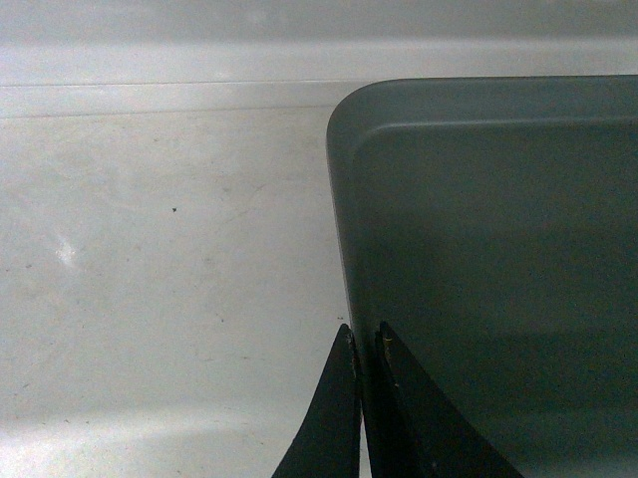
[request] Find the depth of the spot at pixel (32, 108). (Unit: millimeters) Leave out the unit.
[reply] 280
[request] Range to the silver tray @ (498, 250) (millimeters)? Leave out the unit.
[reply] 126
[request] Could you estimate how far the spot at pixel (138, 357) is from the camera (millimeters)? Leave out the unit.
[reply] 182
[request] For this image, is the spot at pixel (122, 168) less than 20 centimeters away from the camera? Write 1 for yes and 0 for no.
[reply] 0
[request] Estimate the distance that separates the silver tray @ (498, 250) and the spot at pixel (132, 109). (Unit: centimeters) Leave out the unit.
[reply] 27.1
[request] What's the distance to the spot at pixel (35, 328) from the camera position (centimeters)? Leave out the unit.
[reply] 19.0
